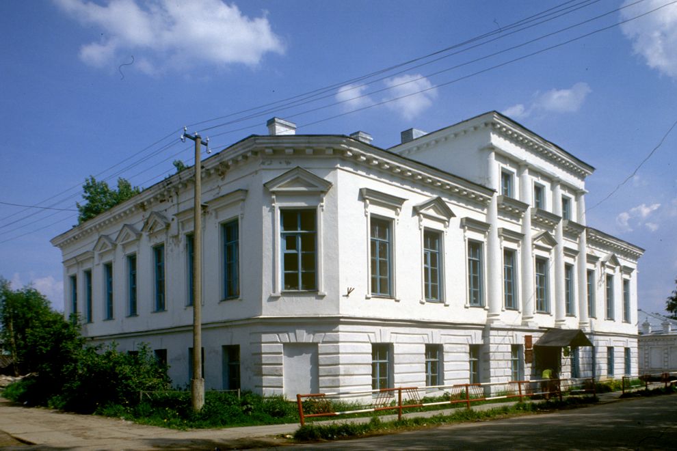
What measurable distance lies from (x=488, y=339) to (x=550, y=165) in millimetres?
10271

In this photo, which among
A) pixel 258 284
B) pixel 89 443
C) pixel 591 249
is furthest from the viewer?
pixel 591 249

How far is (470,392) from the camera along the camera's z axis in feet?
81.7

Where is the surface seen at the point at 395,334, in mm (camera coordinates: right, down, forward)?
(1846, 3525, 21703)

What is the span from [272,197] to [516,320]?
13125 mm

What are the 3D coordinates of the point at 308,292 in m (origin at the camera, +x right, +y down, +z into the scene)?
(-0.89, 2.01, 20.00)

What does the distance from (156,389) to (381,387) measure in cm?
694

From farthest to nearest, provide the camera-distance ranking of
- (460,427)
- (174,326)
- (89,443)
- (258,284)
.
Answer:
(174,326), (258,284), (460,427), (89,443)

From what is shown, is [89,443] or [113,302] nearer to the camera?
[89,443]

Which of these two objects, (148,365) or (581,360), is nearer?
(148,365)

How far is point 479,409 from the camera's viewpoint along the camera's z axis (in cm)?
2050

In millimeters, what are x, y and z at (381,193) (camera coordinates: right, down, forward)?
(1380, -1049, 21688)

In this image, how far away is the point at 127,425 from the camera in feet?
57.4

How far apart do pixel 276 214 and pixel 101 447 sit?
8.73 m

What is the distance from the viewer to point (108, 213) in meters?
29.9

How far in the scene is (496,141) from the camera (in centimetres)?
2725

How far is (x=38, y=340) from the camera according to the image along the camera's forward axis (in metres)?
24.9

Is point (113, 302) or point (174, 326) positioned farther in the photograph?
point (113, 302)

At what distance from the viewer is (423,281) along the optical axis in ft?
76.7

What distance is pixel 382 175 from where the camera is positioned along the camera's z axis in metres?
22.2

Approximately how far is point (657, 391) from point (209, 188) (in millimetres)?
21414

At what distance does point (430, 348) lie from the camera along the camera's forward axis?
78.0 ft

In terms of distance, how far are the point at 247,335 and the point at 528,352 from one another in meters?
13.1
